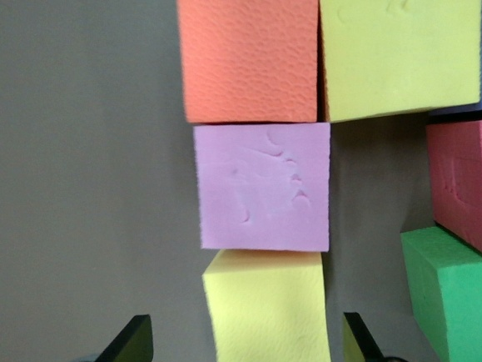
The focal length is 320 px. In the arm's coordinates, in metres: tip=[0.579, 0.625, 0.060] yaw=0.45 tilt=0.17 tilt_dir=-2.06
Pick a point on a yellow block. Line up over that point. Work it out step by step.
Yellow block: at (267, 312)
Where the gripper would land: (247, 319)
Error right in the picture: about 0.010 m
Error up in the picture: about 0.005 m
Picture right, in the arm's axes = (cos(yaw), sin(yaw)) = (cos(0.45), sin(0.45)) = (0.900, 0.435)
Picture up, in the arm's axes = (-sin(yaw), cos(yaw)) = (-0.435, 0.900)
Move = error right * picture right + error up * picture up = 0.010 * (0.900, 0.435) + 0.005 * (-0.435, 0.900) = (0.007, 0.009) m
Goal = tip + move = (0.579, 0.625) + (0.007, 0.009) = (0.586, 0.634) m
Distance to move = sqrt(0.007^2 + 0.009^2) = 0.011 m
Already lined up (within 0.02 m)? 0.011 < 0.02, so yes
